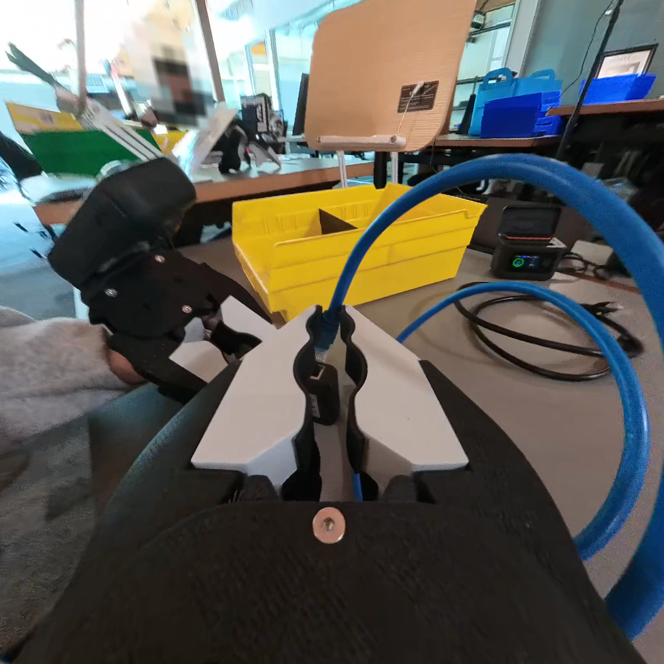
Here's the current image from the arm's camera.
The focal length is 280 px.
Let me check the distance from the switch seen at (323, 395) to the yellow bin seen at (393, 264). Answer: That's roughly 0.208 m.
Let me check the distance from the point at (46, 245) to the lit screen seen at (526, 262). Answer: That's roughly 4.074 m.
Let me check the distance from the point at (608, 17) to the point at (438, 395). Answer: That's roughly 4.250 m.
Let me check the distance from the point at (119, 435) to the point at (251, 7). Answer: That's roughly 7.581 m.
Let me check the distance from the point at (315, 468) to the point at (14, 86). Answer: That's roughly 6.781 m.
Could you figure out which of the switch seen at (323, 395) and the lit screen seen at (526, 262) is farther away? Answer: Farther: the lit screen
